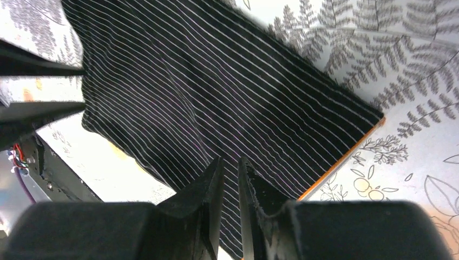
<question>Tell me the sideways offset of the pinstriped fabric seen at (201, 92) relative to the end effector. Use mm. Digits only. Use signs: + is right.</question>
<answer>-22</answer>
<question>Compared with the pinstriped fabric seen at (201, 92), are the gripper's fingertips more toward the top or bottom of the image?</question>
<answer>bottom</answer>
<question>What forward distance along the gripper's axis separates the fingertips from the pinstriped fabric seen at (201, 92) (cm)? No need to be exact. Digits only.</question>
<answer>6</answer>
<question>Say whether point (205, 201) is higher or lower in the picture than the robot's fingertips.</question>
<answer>lower</answer>
